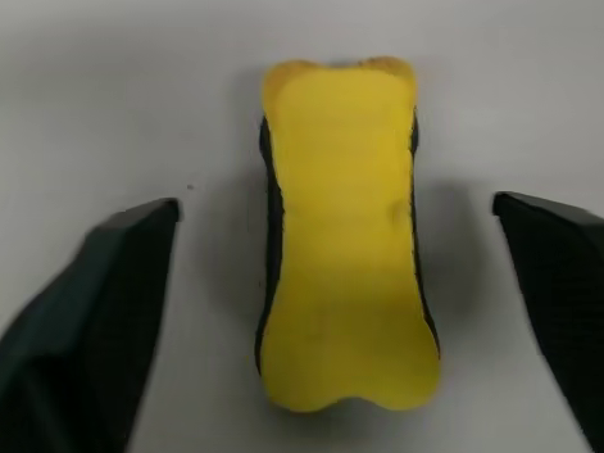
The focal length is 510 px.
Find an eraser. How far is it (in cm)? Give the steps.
Position in the image: (348, 235)
Edges: (340, 65), (348, 397)
Apparent size = sqrt((348 - 340)**2 + (397 - 65)**2) = 332 px
Actual size ~ 6.9 cm
Depth = focal length * actual size / apparent size = 510 * 6.9 / 332 = 10.6 cm
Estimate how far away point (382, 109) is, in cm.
11.0
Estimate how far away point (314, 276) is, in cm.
9.5
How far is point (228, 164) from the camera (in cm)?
12.7
